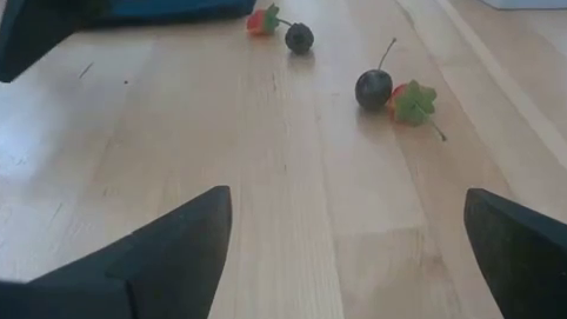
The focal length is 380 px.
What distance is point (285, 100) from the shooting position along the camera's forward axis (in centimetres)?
27.0

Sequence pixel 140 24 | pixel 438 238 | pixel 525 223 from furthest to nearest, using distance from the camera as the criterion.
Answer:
pixel 140 24, pixel 438 238, pixel 525 223

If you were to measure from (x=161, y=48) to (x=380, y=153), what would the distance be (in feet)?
0.76

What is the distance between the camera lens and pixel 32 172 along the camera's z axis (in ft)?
0.81

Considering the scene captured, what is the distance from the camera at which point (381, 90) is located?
0.24 m

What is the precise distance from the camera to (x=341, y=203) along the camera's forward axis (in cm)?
19.8

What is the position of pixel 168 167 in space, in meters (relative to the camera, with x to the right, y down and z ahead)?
(-0.068, 0.005, 0.235)

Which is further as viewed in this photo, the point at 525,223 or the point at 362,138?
the point at 362,138

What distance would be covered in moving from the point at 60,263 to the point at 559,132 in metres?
0.28

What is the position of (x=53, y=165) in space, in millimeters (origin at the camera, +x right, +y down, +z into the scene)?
(-144, 4, 250)

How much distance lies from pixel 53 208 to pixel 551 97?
1.012 feet

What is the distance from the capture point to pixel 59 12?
0.24 m

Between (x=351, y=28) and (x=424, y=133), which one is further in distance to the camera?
(x=351, y=28)

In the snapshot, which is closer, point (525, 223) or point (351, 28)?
point (525, 223)

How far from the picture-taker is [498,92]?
0.805 ft

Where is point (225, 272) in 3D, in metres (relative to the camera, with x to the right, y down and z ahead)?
(-0.026, 0.052, 0.179)

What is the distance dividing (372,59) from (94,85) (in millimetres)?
223

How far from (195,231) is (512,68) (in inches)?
10.42

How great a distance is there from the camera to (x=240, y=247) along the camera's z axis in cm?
18.7

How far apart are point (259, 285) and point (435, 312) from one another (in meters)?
0.07

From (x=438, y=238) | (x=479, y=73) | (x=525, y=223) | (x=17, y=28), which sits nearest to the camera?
(x=525, y=223)

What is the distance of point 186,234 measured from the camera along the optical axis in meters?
0.08

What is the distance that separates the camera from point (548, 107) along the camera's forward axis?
0.748 ft
